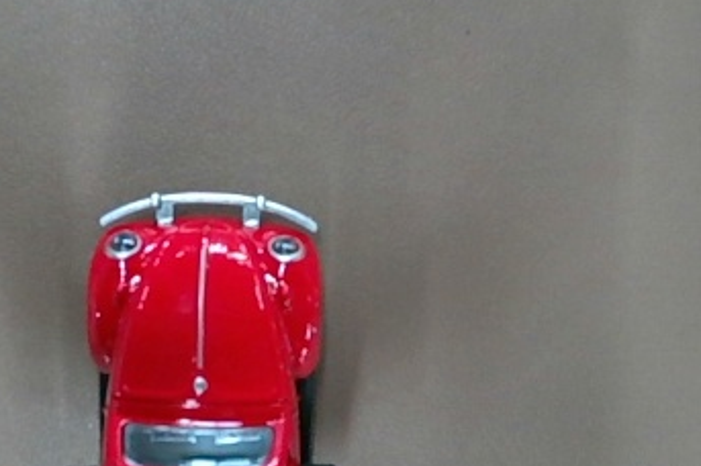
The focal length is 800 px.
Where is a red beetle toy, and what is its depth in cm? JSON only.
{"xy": [205, 303], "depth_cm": 14.2}
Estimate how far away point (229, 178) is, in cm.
16.3
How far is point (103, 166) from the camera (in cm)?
16.3
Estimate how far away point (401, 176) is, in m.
0.163
